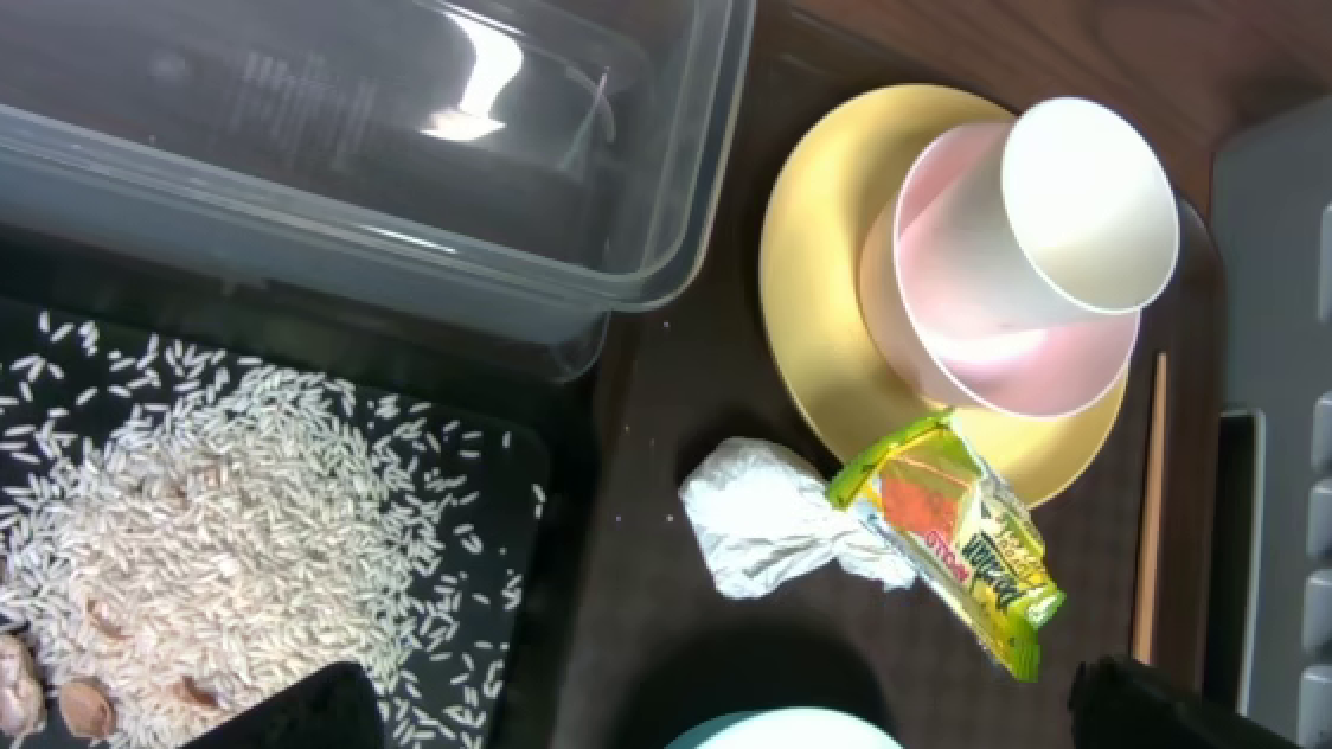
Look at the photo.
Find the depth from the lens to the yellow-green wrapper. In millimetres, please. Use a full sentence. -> Relative to the camera, the yellow-green wrapper sits at a depth of 279 millimeters.
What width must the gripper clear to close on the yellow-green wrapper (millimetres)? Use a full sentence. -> A grasp on the yellow-green wrapper requires a jaw opening of about 47 millimeters.
